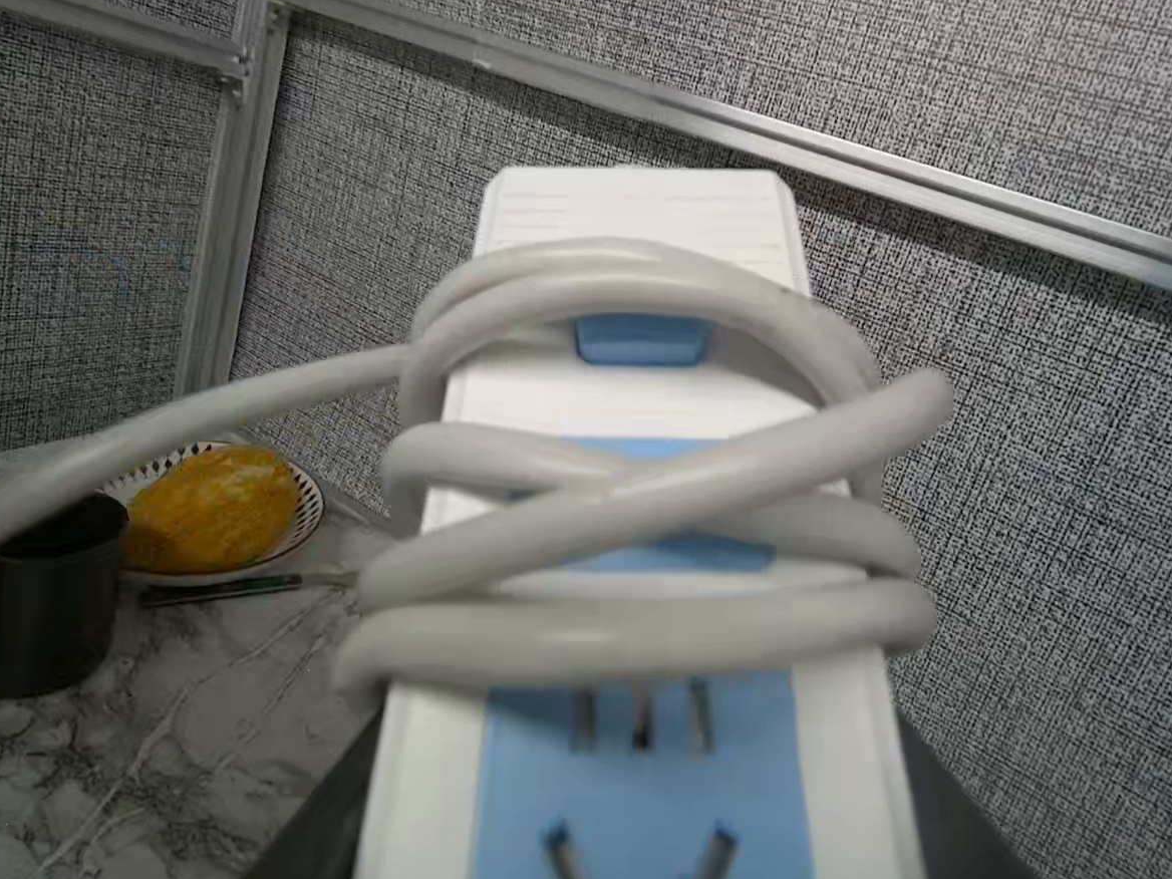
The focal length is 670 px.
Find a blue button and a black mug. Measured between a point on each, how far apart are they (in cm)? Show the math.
Blue button: at (641, 339), depth ≈ 9.0 cm
Black mug: at (34, 609), depth ≈ 43.3 cm
Offset in the image plane ≈ 42.1 cm
Depth offset = 43.3 - 9.0 = 34.3 cm
Total distance = sqrt(offset in the image plane^2 + depth offset^2) = sqrt(42.1^2 + 34.3^2) = 54.3 cm
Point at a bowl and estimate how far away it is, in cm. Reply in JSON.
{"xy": [309, 495], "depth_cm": 69.8}
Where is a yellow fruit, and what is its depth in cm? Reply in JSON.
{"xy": [214, 507], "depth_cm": 56.9}
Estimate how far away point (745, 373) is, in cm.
9.1
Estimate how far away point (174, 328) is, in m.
0.81
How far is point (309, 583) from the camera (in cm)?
62.8
